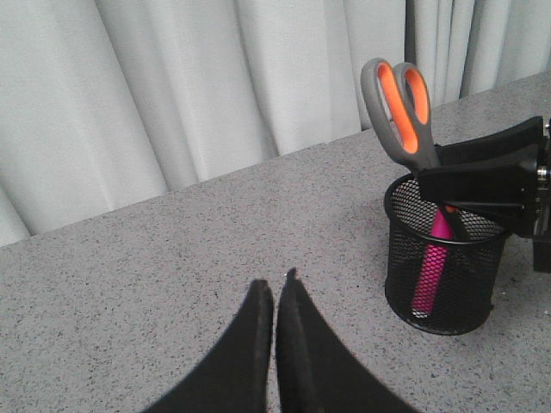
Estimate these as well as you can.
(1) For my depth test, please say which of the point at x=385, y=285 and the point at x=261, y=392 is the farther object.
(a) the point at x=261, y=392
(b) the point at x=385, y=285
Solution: (b)
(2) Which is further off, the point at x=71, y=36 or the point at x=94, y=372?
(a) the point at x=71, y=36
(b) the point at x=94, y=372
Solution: (a)
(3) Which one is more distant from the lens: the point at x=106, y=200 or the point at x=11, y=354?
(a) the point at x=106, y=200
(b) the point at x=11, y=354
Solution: (a)
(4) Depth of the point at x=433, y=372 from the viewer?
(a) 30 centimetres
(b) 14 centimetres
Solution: (a)
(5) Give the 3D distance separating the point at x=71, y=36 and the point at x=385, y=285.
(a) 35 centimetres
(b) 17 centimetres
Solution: (a)
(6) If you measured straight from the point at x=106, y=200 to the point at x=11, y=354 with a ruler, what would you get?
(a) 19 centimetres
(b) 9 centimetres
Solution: (a)
